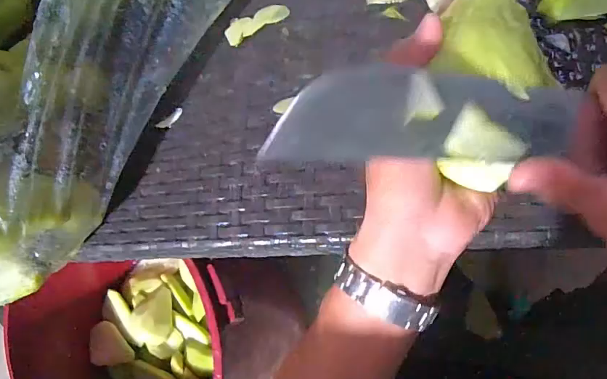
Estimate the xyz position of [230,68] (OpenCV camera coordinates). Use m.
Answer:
(-0.067, -0.107, 0.384)

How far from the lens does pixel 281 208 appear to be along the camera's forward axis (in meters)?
0.342

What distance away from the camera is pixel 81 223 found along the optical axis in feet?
1.067

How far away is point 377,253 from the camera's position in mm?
253

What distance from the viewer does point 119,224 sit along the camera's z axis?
0.385 meters

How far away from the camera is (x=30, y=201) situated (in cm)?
26.4

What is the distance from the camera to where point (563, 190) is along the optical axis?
0.187 meters

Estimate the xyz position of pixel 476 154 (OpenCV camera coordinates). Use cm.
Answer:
(7.5, -1.7, 18.7)

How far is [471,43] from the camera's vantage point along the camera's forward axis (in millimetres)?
210

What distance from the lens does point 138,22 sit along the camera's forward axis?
0.303 metres

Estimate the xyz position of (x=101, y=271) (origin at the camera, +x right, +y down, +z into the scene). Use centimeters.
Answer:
(-43.2, 15.3, 86.9)

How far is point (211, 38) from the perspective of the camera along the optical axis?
0.403m
